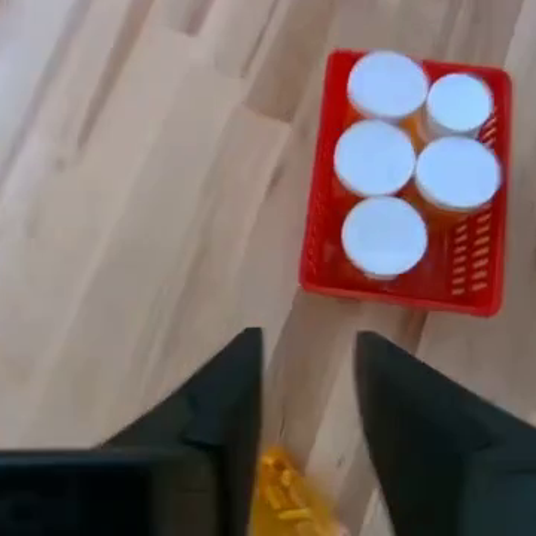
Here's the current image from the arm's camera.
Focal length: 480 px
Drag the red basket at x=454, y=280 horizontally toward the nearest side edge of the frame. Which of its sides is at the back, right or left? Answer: Left
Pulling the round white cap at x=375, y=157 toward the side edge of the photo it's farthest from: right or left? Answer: Left
